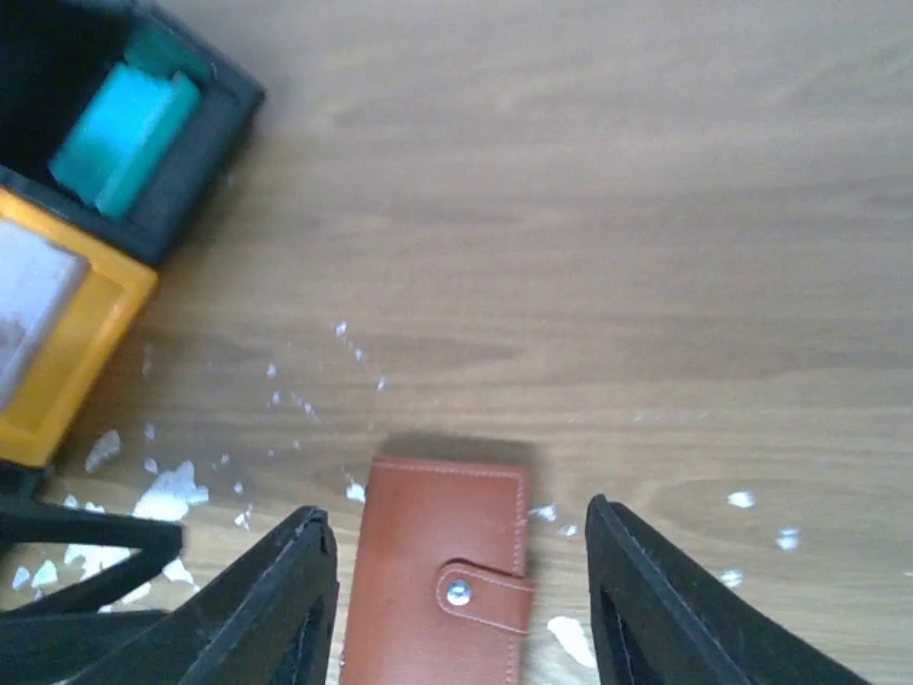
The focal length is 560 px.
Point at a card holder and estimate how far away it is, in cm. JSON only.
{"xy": [442, 592], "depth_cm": 22.7}
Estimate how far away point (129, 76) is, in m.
0.351
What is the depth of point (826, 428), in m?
0.226
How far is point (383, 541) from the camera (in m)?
0.245
